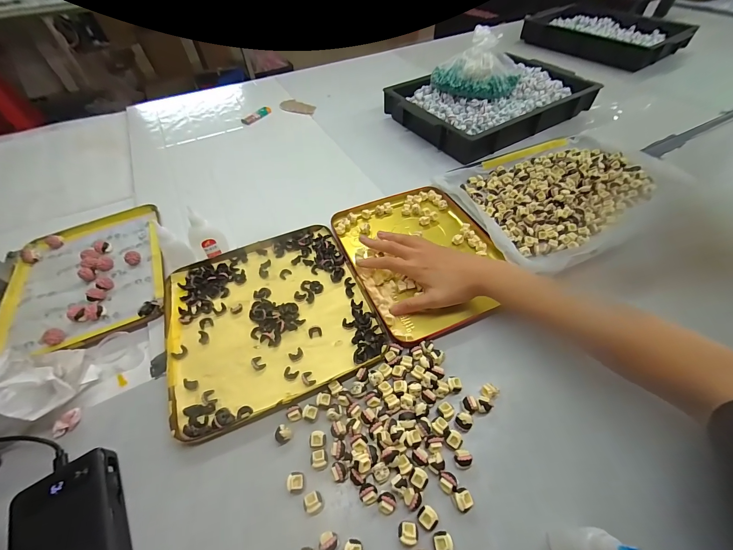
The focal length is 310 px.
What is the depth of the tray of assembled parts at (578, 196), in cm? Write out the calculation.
Endpoints: (434, 185), (690, 180)
Real span: about 42.6 cm
Span in the image = sqrt((690 - 434)^2 + (185 - 180)^2) = 256 px
Depth = focal length * real span / span in the image = 310 * 42.6 / 256 = 51.6 cm
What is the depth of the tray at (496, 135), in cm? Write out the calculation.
Endpoints: (409, 130), (600, 83)
Real span: about 43.6 cm
Span in the image = sqrt((600 - 409)^2 + (130 - 83)^2) = 197 px
Depth = focal length * real span / span in the image = 310 * 43.6 / 197 = 68.6 cm
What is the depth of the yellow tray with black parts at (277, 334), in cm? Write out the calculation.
Endpoints: (169, 425), (383, 329)
Real span: about 30.1 cm
Span in the image = sqrt((383 - 169)^2 + (425 - 329)^2) = 235 px
Depth = focal length * real span / span in the image = 310 * 30.1 / 235 = 39.7 cm
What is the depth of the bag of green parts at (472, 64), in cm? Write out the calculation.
Endpoints: (430, 74), (520, 74)
Real span: about 18.3 cm
Span in the image = 520 - 430 = 90 px
Depth = focal length * real span / span in the image = 310 * 18.3 / 90 = 63.0 cm
